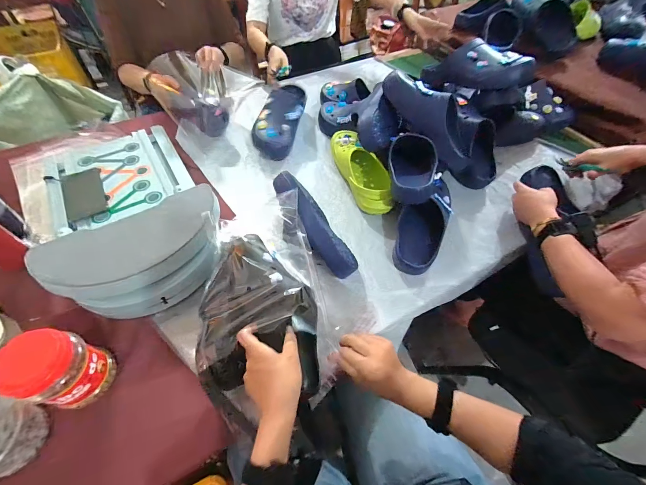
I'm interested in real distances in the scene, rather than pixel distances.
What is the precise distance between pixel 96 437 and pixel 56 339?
0.714 feet

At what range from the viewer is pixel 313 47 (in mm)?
1169

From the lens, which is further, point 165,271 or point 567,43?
point 567,43

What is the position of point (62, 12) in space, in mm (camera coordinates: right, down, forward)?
(-1539, -1357, 1709)

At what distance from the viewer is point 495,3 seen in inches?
38.97

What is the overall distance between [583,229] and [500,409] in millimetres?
405

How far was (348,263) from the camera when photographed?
22.27 inches

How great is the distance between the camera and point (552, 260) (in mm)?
552

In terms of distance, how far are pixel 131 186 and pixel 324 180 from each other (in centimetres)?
45.8

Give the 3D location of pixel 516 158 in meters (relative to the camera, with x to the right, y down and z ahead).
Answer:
(0.544, -0.235, 0.813)

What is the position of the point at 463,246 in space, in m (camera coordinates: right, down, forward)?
(0.312, 0.008, 0.641)

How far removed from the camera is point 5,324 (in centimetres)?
49.2

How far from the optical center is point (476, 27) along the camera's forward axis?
3.324ft

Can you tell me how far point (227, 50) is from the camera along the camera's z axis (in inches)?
40.93

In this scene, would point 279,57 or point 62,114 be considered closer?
point 279,57

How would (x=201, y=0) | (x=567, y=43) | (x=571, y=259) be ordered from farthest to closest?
(x=201, y=0) > (x=567, y=43) > (x=571, y=259)

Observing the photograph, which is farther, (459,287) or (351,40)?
(351,40)

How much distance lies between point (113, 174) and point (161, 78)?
1.194 feet

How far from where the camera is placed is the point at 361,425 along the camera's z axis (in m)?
0.543

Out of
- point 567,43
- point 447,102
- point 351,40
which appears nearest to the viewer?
point 447,102

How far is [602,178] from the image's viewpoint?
2.324 feet

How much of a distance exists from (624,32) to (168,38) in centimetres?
145.8

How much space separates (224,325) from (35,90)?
1328 mm
